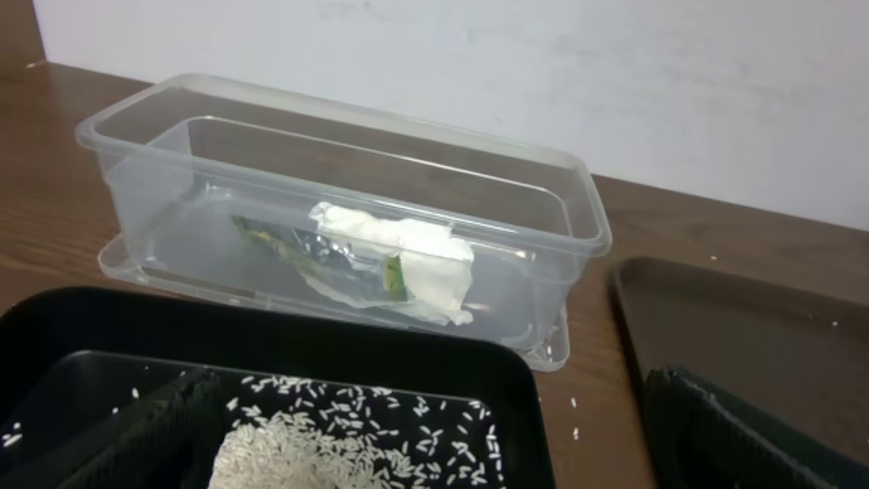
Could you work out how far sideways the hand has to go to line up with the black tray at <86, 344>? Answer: Left by 0.193 meters.
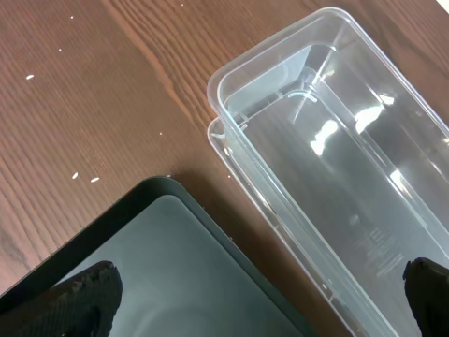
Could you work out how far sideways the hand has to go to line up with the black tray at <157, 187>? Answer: Left by 0.094 meters.
